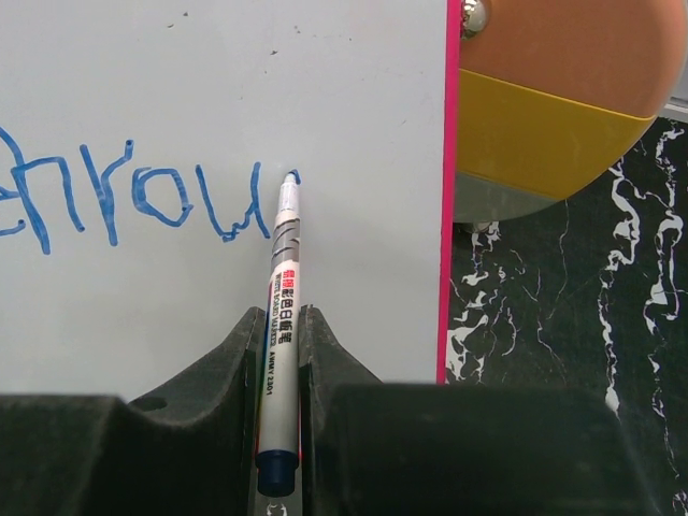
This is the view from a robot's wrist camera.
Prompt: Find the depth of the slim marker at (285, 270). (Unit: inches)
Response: Roughly 5.9 in.

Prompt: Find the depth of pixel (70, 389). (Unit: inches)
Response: Roughly 8.9 in.

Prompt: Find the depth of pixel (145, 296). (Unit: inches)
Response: Roughly 8.3 in.

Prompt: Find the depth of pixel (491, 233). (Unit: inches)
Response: Roughly 16.4 in.

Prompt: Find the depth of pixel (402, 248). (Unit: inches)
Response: Roughly 8.9 in.

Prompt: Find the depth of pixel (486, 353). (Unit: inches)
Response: Roughly 14.7 in.

